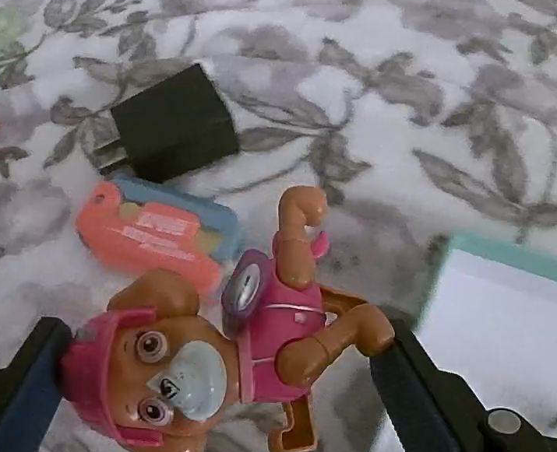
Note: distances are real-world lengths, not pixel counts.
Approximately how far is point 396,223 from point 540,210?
0.077 m

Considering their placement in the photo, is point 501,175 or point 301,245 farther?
point 501,175

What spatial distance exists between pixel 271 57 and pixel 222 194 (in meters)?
0.093

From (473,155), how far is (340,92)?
2.95 inches

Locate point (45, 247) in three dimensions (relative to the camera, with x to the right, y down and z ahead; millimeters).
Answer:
(-111, 11, 211)

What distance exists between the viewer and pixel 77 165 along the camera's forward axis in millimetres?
233

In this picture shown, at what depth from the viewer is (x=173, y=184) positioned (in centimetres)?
22.5

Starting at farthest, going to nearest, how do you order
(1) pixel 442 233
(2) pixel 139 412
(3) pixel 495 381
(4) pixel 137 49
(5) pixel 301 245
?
1. (4) pixel 137 49
2. (1) pixel 442 233
3. (3) pixel 495 381
4. (5) pixel 301 245
5. (2) pixel 139 412

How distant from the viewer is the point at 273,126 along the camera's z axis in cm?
23.8

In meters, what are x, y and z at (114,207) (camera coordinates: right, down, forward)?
(-0.070, -0.008, 0.197)

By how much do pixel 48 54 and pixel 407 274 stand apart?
0.834ft

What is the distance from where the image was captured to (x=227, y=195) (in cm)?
22.2

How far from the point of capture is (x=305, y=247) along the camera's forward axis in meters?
0.121

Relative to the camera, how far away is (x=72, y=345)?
10.4 centimetres

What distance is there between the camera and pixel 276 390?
0.107 meters

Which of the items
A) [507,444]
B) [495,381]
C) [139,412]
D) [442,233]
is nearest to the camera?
[507,444]

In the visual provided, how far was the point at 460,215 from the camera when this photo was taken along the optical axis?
0.694 ft

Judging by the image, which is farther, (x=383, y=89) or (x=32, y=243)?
(x=383, y=89)

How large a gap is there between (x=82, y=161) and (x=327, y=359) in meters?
0.182

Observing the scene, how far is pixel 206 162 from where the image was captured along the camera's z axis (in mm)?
226

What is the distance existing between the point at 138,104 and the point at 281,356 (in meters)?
0.156

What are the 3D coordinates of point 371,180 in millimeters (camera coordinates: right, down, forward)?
(44, -21, 221)

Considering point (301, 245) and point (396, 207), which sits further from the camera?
point (396, 207)
